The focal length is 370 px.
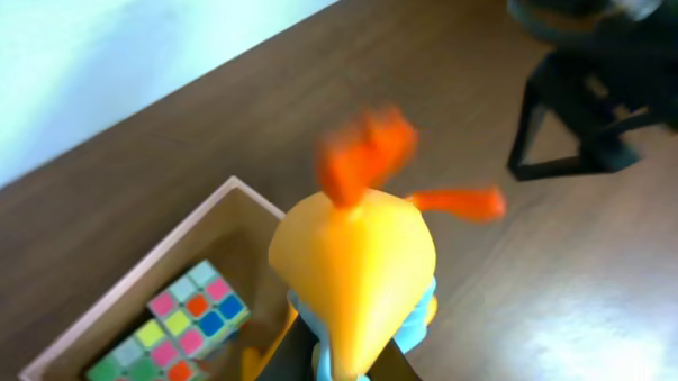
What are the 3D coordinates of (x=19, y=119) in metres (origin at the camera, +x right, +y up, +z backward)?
(-0.306, 0.068, -0.349)

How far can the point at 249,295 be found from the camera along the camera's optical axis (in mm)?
357

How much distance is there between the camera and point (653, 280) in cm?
42.2

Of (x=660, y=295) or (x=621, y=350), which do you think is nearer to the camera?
(x=621, y=350)

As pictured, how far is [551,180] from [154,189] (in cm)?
48.5

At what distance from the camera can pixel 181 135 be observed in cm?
43.6

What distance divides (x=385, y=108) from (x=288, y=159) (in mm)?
154

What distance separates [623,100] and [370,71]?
15.00 inches

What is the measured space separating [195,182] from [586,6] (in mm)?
377

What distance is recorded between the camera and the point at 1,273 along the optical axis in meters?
0.342

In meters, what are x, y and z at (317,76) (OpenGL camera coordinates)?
(-0.029, 0.158, -0.506)

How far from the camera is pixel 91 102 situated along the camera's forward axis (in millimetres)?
392

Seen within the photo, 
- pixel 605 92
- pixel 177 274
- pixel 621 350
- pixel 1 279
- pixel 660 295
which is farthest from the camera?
pixel 660 295

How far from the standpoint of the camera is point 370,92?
505 millimetres

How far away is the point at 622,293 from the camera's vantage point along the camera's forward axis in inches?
16.07

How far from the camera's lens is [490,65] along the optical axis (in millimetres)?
562

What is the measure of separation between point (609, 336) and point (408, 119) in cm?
33.5

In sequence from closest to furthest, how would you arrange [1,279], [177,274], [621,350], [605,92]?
1. [605,92]
2. [177,274]
3. [1,279]
4. [621,350]

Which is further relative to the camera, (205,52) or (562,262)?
(205,52)

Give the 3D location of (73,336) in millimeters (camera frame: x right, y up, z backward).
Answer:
(-172, -95, -236)

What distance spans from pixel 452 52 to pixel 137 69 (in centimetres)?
43.9

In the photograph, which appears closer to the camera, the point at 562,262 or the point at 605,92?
the point at 605,92

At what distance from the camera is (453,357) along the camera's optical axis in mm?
354
